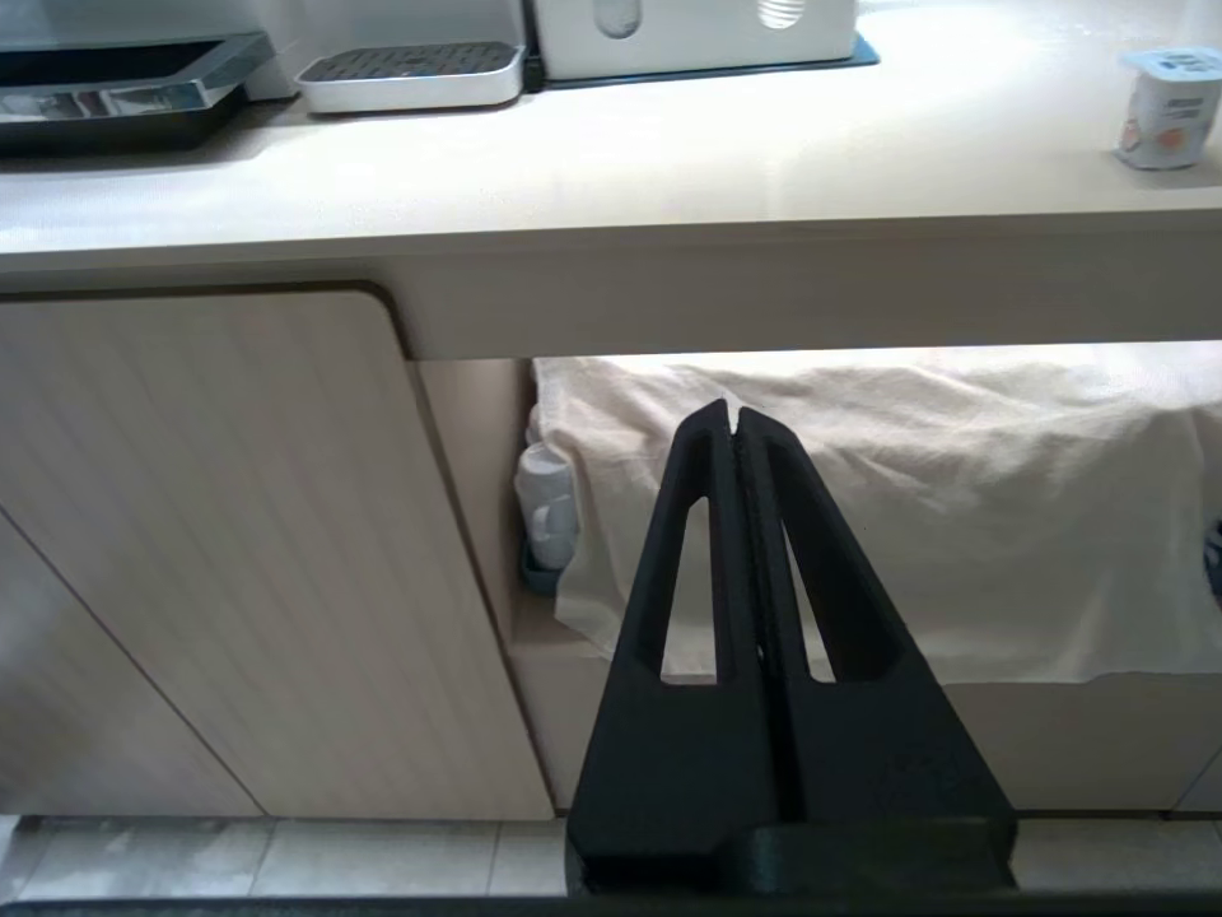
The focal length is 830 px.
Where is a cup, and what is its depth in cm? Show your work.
Position in the image: (1171, 107)
Edge pixels: (1179, 168), (1190, 47)
Apparent size = √((1190 − 1179)² + (168 − 47)²) = 121 px
Actual size ≈ 7.5 cm
Distance from the camera = focal length × actual size / apparent size = 830 × 7.5 / 121 = 51.4 cm
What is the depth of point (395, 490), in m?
0.692
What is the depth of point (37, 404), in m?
0.639
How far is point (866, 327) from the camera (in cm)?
58.2
